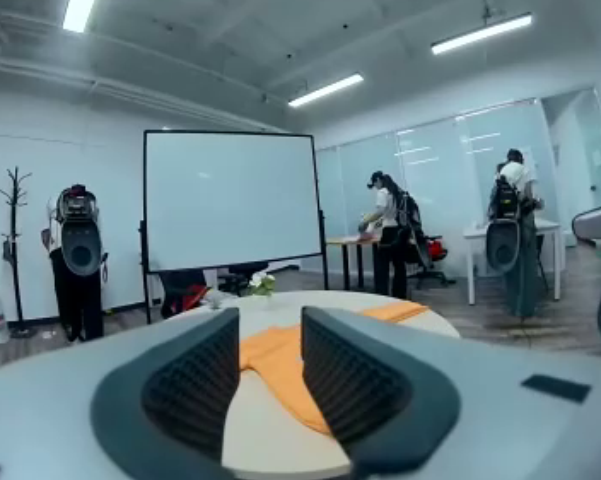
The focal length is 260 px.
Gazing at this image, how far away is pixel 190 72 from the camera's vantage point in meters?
3.20

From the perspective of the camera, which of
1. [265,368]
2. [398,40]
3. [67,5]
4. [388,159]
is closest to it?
[265,368]

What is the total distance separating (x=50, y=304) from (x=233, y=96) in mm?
4115

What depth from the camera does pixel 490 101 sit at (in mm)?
2974

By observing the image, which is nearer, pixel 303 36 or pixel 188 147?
pixel 188 147

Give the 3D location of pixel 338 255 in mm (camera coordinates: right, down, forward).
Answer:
(704, 290, 4810)

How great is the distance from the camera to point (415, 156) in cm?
379.5

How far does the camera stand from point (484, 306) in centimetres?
252.0

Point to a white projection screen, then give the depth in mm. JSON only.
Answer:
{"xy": [229, 199], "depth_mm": 1596}

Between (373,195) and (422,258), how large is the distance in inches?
63.68

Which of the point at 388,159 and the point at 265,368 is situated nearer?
the point at 265,368

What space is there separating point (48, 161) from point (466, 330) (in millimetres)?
4602

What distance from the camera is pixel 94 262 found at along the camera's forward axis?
167.0 cm

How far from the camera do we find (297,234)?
5.983ft

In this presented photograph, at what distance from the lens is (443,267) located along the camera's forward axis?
12.422 feet

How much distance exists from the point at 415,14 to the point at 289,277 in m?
4.56

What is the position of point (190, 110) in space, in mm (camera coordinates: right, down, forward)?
(-1520, -1764, 3041)

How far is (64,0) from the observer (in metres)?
1.30
